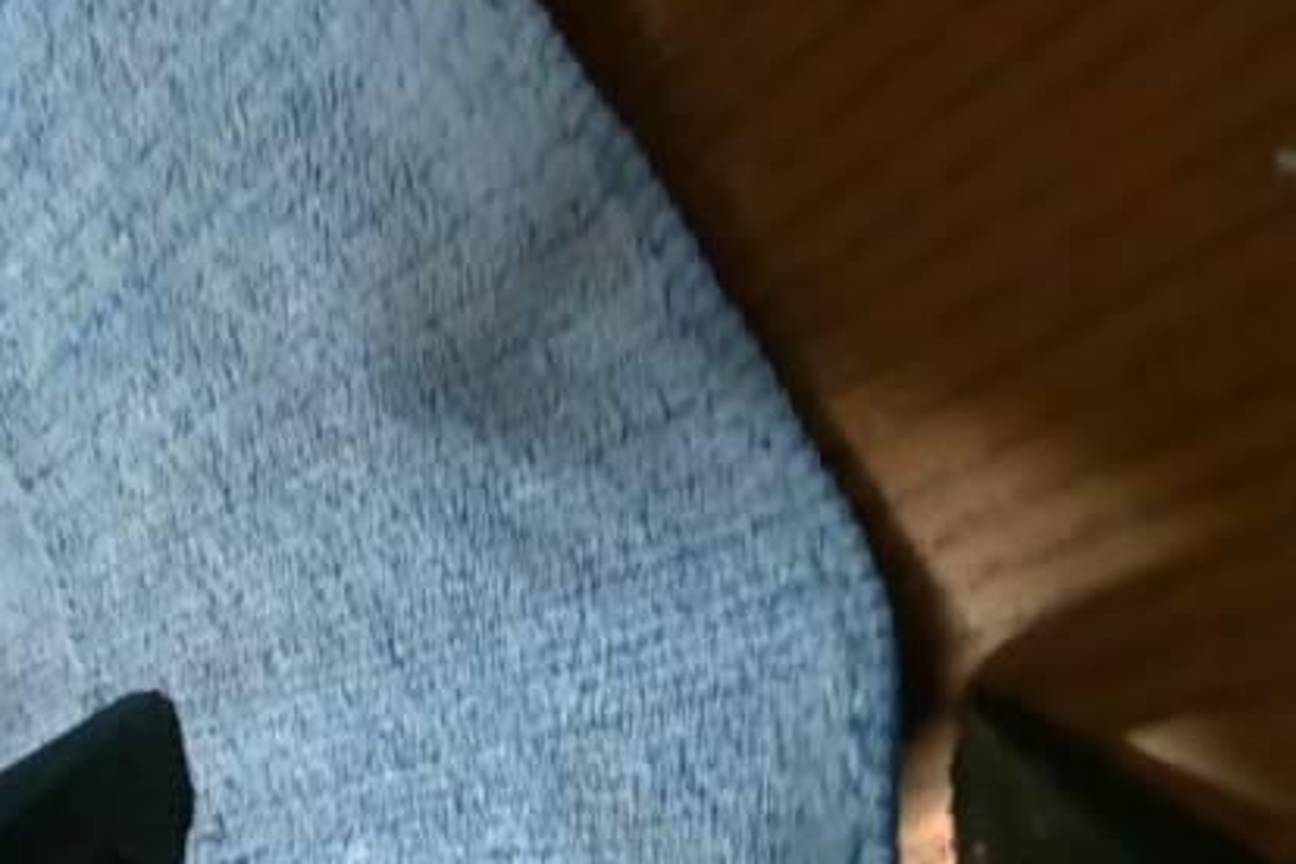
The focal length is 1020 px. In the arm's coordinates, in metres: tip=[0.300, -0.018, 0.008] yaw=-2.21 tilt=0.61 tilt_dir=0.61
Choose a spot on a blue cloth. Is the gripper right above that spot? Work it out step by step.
Blue cloth: at (233, 396)
Going straight down, the gripper lands at: (654, 685)
Error right in the picture ≈ -0.067 m
Error up in the picture ≈ 0.023 m
Picture right, in the arm's axes = (cos(yaw), sin(yaw)) = (cos(-2.21), sin(-2.21)) = (-0.597, -0.803)
Picture up, in the arm's axes = (-sin(yaw), cos(yaw)) = (0.803, -0.597)
Move = error right × picture right + error up × picture up = -0.067 × (-0.597, -0.803) + 0.023 × (0.803, -0.597) = (0.058, 0.040) m
Target = tip + move = (0.300, -0.018) + (0.058, 0.040) = (0.358, 0.022) m
Length of the move = √(0.058² + 0.040²) = 0.070 m
Lined up (within 0.02 m)? 0.070 ≥ 0.02, so no
